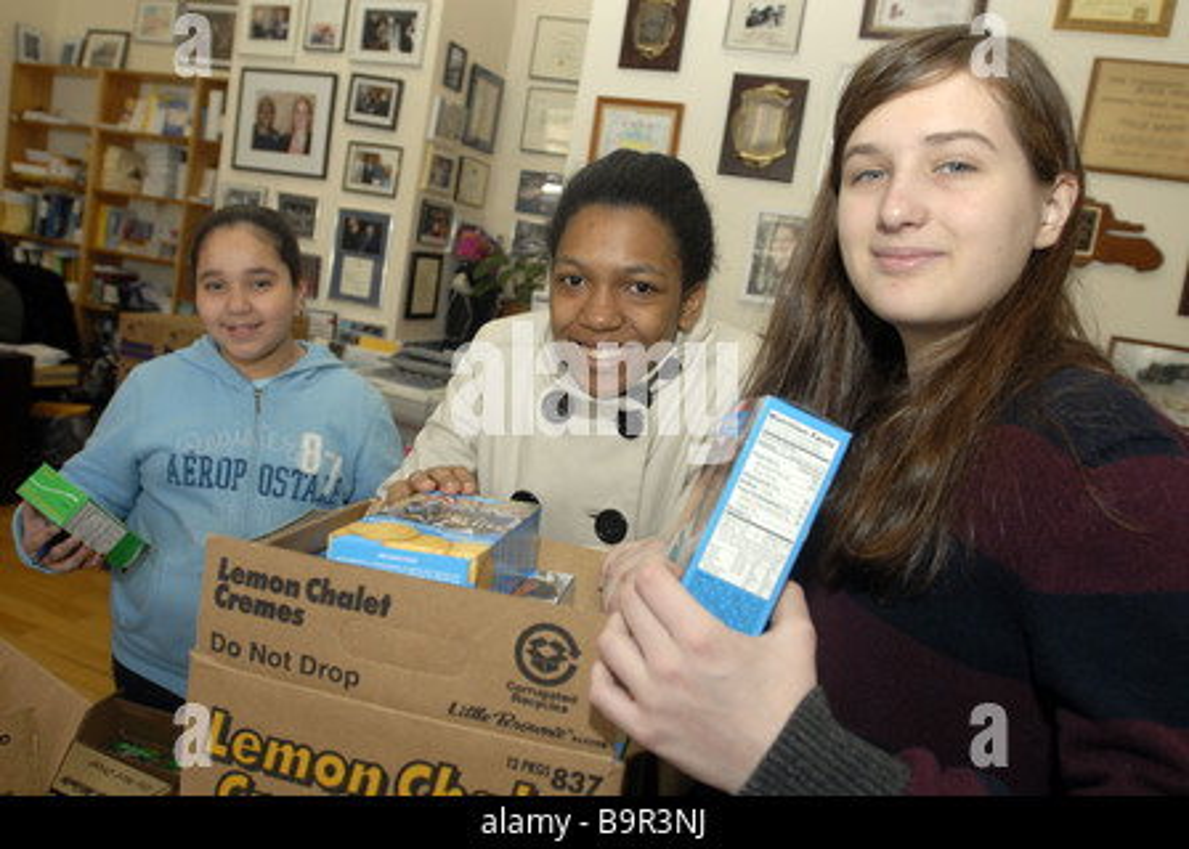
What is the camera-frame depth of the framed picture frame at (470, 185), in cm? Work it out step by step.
Edges: (476, 158), (468, 206)
Real size across the line of sight ≈ 28.9 cm
Apparent size = √((476 - 468)² + (206 - 158)²) = 49 px
Focal length ≈ 790 px
Distance from the camera = focal length × real size / apparent size = 790 × 28.9 / 49 = 465.9 cm
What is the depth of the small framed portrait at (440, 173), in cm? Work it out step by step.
Edges: (440, 146), (440, 195)
Real size across the line of sight ≈ 26.3 cm
Apparent size = 195 - 146 = 49 px
Distance from the camera = focal length × real size / apparent size = 790 × 26.3 / 49 = 424.0 cm
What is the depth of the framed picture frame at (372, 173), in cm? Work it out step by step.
Edges: (345, 165), (401, 172)
Real size across the line of sight ≈ 29.5 cm
Apparent size = √((401 - 345)² + (172 - 165)²) = 56 px
Distance from the camera = focal length × real size / apparent size = 790 × 29.5 / 56 = 416.2 cm
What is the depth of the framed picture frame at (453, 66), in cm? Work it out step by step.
Edges: (459, 44), (450, 90)
Real size across the line of sight ≈ 24.6 cm
Apparent size = √((459 - 450)² + (90 - 44)²) = 47 px
Distance from the camera = focal length × real size / apparent size = 790 × 24.6 / 47 = 413.5 cm
